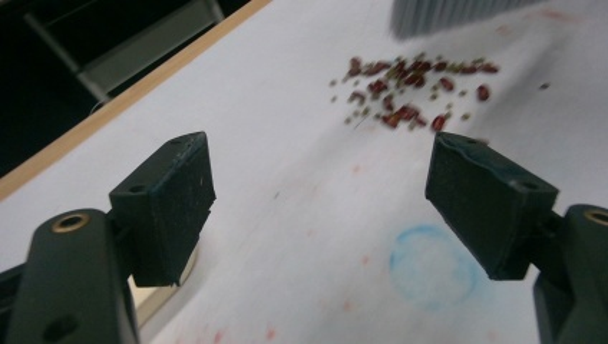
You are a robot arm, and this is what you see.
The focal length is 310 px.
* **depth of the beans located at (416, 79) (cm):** 28
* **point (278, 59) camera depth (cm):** 37
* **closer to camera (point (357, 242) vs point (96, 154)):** point (357, 242)
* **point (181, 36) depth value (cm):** 169
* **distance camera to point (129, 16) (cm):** 147
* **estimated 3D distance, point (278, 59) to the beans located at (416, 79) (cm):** 17
